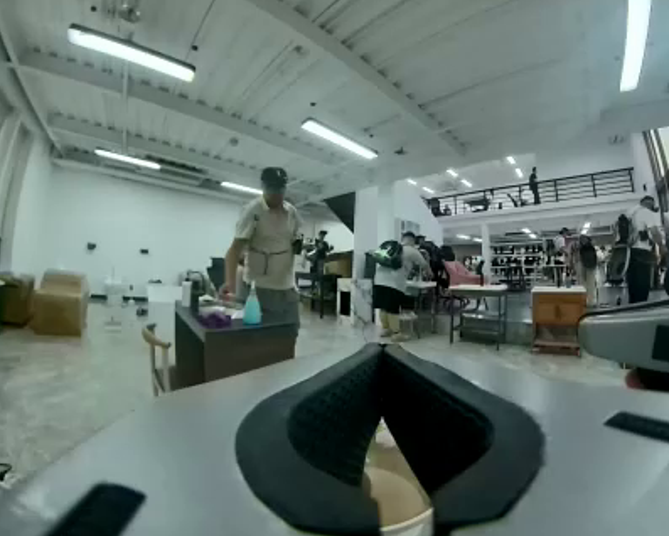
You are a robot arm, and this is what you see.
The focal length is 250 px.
[request] Estimate the true distance between point (x=386, y=166) and point (x=536, y=34). I need it in metres. Format: JSON
[reply] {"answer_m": 3.30}
[request] From where this photo was taken, how far away is point (x=275, y=246)? I need it in metres. Format: JSON
[reply] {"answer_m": 1.82}
[request] I'd like to know the distance between point (x=218, y=101) and point (x=289, y=75). I need it in metres. Format: JSON
[reply] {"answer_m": 1.07}
[request] Estimate the distance from the camera to point (x=226, y=105). I need it in metres. Format: JSON
[reply] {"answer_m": 2.64}
[request] Am I right that point (x=386, y=166) is closer to the camera than point (x=509, y=317), or not? Format: JSON
[reply] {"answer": false}
